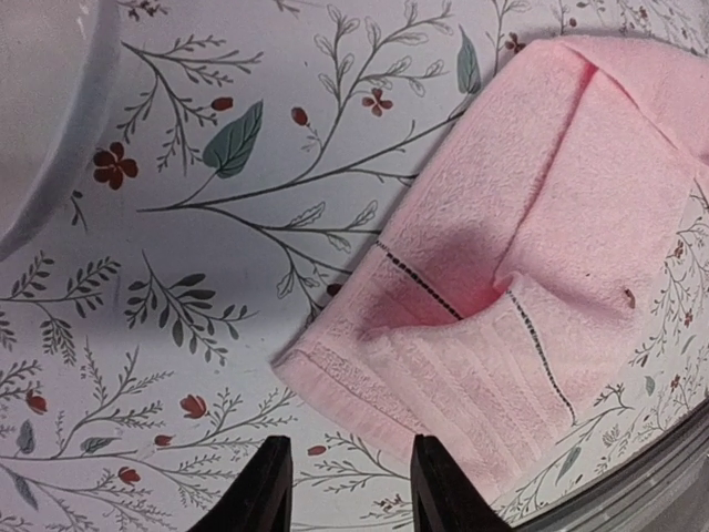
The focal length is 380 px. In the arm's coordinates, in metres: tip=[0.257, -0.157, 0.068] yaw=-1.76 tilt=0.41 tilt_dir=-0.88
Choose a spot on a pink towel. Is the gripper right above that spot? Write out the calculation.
Pink towel: at (554, 222)
Going straight down, the gripper lands at: (311, 364)
Error right in the picture ≈ 0.127 m
Error up in the picture ≈ 0.060 m
Picture right, in the arm's axes = (cos(yaw), sin(yaw)) = (cos(-1.76), sin(-1.76)) = (-0.188, -0.982)
Picture up, in the arm's axes = (-sin(yaw), cos(yaw)) = (0.982, -0.188)
Move = error right · picture right + error up · picture up = 0.127 · (-0.188, -0.982) + 0.060 · (0.982, -0.188) = (0.035, -0.136) m
Target = tip + move = (0.257, -0.157) + (0.035, -0.136) = (0.292, -0.293) m
Distance to move = √(0.035² + (-0.136)²) = 0.140 m
Lined up (within 0.02 m)? 0.140 ≥ 0.02, so no
